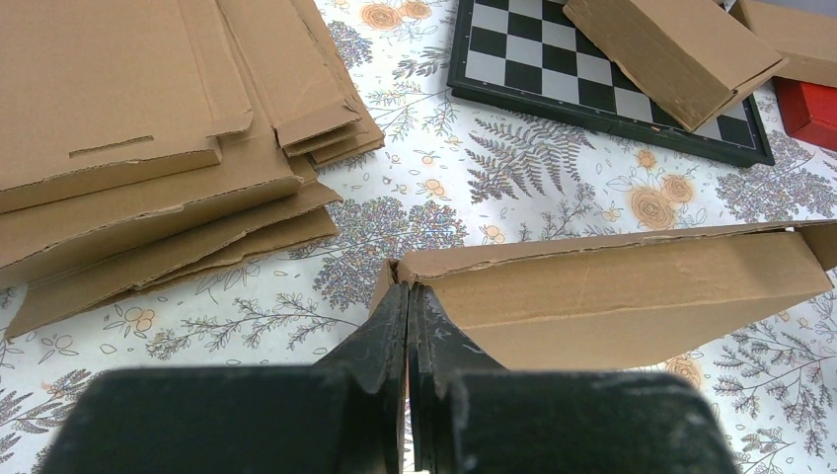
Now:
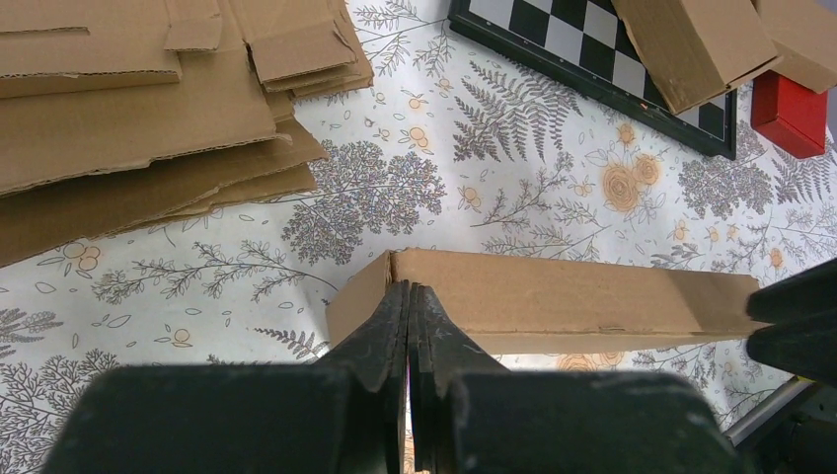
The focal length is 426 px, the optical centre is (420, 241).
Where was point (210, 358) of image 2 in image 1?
hidden
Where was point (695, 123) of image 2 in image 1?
[717, 137]
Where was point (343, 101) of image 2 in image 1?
[362, 166]
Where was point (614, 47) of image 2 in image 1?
[612, 85]
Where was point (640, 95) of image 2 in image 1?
[649, 120]
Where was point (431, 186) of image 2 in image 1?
[452, 228]
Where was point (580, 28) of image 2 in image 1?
[574, 74]
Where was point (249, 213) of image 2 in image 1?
[282, 269]
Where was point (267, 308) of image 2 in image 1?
[302, 355]
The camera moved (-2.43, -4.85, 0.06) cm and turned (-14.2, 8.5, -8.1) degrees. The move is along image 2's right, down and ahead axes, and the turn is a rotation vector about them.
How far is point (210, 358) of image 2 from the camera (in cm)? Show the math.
Same point in image 1: hidden, so can't triangulate
Estimated depth: about 24.2 cm
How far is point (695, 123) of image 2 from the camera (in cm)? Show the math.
Same point in image 1: (717, 137)
Lens distortion: small
With the camera's turn undone = (717, 137) rotated by (14.2, -8.5, 8.1) degrees = (669, 71)
Disparity in y = 71 - 123 = -52 px
Pixels from centre = 71 - 241 = -170 px
Depth = (focal length * move down - pixels from centre * move ahead) / disparity = (426 * (-4.85) - (-170) * 0.06) / (-52) = (-2066.1 - (-10.2)) / (-52) = -2055.9 / (-52) = 39.5 cm
